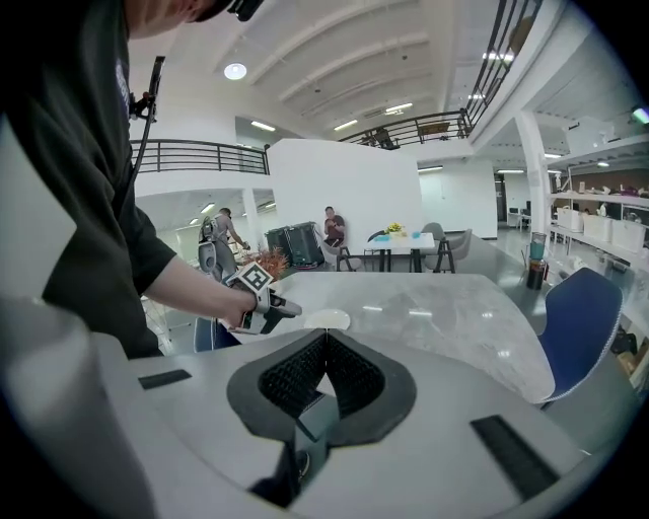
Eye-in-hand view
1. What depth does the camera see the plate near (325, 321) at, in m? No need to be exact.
0.5 metres
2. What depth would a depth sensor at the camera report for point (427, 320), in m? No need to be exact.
0.4 metres
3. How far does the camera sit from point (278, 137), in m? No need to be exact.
5.6 metres
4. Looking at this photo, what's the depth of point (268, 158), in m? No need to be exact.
4.3 metres
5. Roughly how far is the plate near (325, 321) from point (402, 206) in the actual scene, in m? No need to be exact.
3.0 metres
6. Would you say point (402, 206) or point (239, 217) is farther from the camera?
Point (239, 217)
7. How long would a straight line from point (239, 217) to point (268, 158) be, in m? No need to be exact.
3.2 metres
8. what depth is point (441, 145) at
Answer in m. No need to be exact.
3.0 metres
